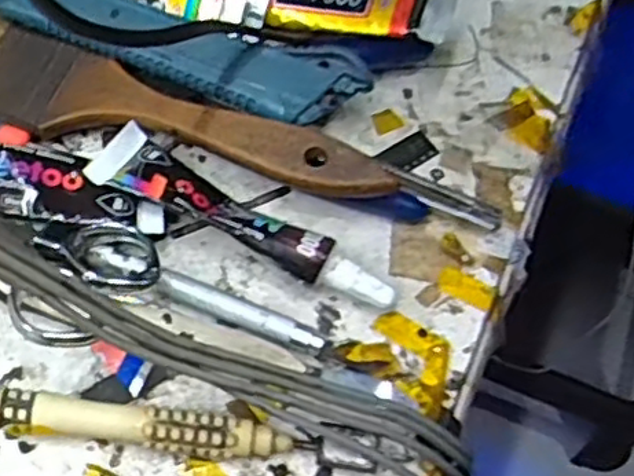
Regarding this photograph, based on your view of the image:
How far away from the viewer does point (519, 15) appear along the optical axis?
0.353 metres

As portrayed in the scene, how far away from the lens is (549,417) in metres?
1.173

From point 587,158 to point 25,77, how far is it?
2.343 ft

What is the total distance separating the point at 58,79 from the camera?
286 millimetres

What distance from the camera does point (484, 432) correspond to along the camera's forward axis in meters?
1.144

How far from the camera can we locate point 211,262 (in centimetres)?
27.3

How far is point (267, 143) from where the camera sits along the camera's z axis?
0.277 m

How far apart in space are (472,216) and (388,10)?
0.268 ft

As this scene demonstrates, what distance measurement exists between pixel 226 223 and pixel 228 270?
0.065 ft

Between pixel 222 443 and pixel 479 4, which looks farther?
pixel 479 4

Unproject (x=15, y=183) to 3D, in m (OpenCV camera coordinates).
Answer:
(-0.102, -0.018, 0.258)

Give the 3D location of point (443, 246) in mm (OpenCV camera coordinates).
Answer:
(42, 4, 288)

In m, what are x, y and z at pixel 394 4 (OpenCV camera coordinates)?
(0.026, -0.084, 0.304)

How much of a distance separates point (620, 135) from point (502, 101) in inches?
22.72

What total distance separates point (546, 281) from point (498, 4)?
98.2 cm

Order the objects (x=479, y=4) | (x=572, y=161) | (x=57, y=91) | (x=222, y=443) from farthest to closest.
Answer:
(x=572, y=161)
(x=479, y=4)
(x=57, y=91)
(x=222, y=443)

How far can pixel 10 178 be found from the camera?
25.8 cm

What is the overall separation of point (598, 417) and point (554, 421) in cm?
10.8

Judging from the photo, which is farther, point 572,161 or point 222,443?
point 572,161

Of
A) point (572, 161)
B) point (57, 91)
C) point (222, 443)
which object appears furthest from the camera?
point (572, 161)

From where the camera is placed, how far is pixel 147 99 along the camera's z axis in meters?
0.280

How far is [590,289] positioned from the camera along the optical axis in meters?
1.258

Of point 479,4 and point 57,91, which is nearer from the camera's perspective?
point 57,91
